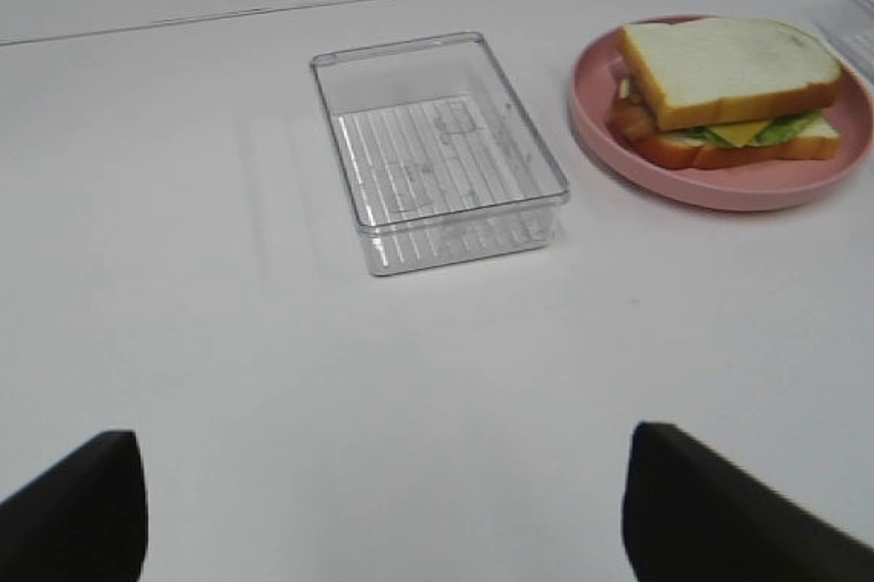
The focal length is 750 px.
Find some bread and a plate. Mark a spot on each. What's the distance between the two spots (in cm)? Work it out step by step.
Bread: at (715, 69), depth: about 52.1 cm
Plate: at (776, 184), depth: about 51.6 cm
Difference across the image: about 8.8 cm
Depth difference = 52.1 - 51.6 = 0.5 cm
Straight-line distance = sqrt(difference across the image^2 + depth difference^2) = sqrt(8.8^2 + 0.5^2) = 8.8 cm
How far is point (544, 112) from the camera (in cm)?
58.8
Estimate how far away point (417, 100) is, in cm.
60.0
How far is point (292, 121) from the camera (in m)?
0.589
